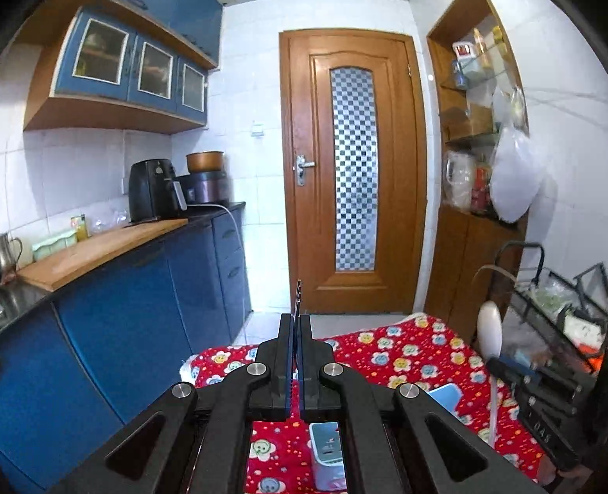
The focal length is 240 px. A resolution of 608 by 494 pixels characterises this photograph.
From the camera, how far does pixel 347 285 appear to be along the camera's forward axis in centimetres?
153.4

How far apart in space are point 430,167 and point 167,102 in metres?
1.494

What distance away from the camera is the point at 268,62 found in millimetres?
1181

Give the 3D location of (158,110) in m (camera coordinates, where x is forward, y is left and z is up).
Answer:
(0.841, 0.667, 0.649)

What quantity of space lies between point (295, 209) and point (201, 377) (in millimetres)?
1155

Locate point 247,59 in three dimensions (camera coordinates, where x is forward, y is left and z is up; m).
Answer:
(1.179, 0.349, 1.214)

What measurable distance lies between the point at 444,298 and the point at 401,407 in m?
1.301

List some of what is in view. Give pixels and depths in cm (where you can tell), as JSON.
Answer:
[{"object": "box", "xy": [328, 456], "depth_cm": 23.0}, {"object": "wooden door", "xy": [354, 167], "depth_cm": 133.4}, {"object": "spoon", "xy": [489, 329], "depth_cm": 16.1}, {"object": "metal fork", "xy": [299, 294]}]

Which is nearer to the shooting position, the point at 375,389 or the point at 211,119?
the point at 375,389

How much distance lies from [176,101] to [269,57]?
2.165ft

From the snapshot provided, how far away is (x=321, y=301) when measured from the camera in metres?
1.579

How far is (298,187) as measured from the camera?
1386 millimetres

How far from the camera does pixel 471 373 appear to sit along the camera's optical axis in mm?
345

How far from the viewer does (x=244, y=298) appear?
1540 mm

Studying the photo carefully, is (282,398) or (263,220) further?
(263,220)

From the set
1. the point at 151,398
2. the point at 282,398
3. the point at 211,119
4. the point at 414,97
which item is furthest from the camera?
the point at 211,119

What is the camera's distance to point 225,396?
5.9 centimetres

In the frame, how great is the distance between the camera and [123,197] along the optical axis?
99.8cm
